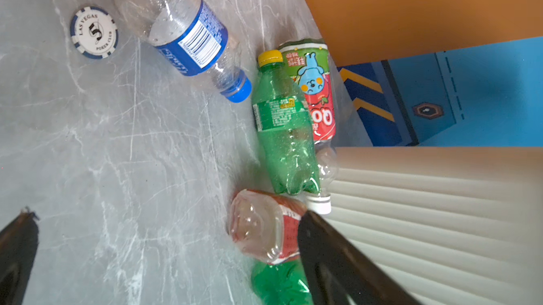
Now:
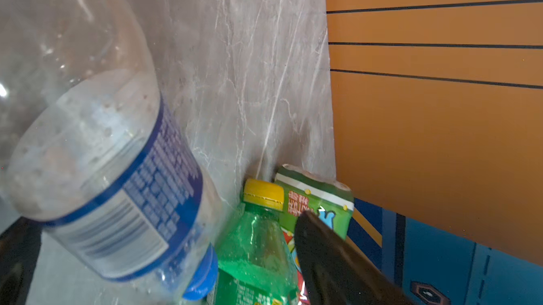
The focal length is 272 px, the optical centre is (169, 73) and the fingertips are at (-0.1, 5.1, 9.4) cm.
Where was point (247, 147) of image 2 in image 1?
[251, 38]
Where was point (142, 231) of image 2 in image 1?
[208, 39]
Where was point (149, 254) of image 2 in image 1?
[213, 50]
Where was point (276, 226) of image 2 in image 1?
[281, 70]
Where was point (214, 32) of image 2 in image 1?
out of view
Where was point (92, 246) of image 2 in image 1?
[190, 50]
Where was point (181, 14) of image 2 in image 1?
out of view
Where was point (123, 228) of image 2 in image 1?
[201, 39]
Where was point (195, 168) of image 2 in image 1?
[222, 25]
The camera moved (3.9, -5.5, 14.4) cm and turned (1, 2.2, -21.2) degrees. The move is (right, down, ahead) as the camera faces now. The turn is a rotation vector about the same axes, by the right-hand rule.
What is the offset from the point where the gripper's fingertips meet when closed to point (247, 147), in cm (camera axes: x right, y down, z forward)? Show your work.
Match in image 1: (251, 38)
Lens distortion: small, but non-square pixels can throw off triangulation
Depth by eye ≈ 22.4 cm
Right of the camera ≈ 6.4 cm
Down from the camera ≈ 5.7 cm
Offset = (right, down, depth) − fingertips = (6.4, 5.7, 22.4) − (-0.1, 5.1, 9.4) = (6.5, 0.6, 13.0) cm
Would closing now pinch that exact spot? no
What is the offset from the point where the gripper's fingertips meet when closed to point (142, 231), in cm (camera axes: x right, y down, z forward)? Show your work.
Match in image 1: (208, 39)
Lens distortion: small, but non-square pixels can throw off triangulation
Depth by eye ≈ 8.0 cm
Right of the camera ≈ -0.8 cm
Down from the camera ≈ 4.3 cm
Offset = (right, down, depth) − fingertips = (-0.8, 4.3, 8.0) − (-0.1, 5.1, 9.4) = (-0.7, -0.8, -1.4) cm
Would closing now pinch that exact spot? maybe
